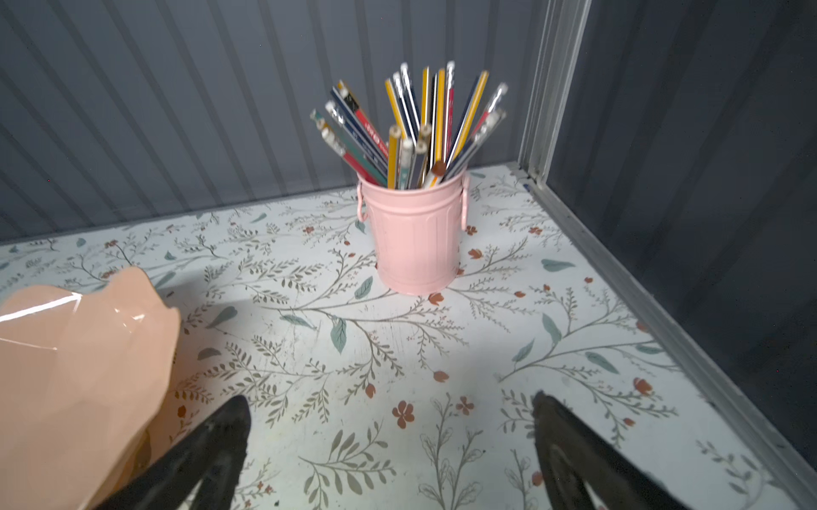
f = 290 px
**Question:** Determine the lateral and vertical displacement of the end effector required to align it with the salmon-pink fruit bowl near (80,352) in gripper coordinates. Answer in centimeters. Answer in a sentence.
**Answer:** To line the gripper up with the salmon-pink fruit bowl near (80,352) in its own frame, it should move 28.0 centimeters left and 10.7 centimeters down.

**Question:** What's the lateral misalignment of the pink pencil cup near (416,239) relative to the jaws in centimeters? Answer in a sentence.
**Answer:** In the left-right direction, the pink pencil cup near (416,239) is displaced from the claw by 2.1 centimeters right.

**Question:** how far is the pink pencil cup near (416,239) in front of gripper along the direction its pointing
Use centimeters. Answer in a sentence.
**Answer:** To be level with the pink pencil cup near (416,239), the gripper must still advance 15.8 centimeters.

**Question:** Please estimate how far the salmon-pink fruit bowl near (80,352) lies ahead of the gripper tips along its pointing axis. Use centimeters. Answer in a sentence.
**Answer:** Only counting the approach direction, the salmon-pink fruit bowl near (80,352) is forward of the fingertip plane by 13.2 centimeters.

